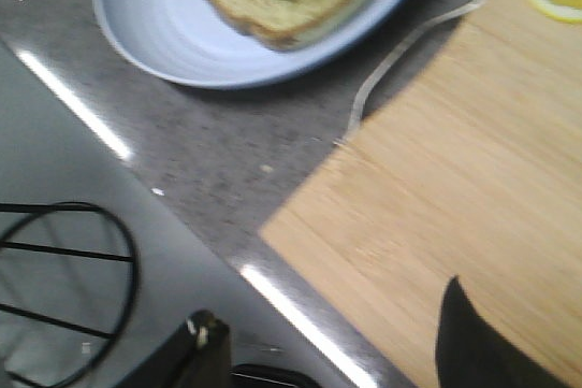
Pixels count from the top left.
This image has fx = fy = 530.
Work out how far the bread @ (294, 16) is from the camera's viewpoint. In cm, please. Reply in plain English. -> About 30.6 cm.
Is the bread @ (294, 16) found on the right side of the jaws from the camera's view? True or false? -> False.
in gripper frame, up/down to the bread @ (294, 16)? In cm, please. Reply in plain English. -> Moving 6.3 cm up aligns it.
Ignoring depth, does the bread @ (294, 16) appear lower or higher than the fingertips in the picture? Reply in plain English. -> In the picture, the bread @ (294, 16) appears higher than the fingertips.
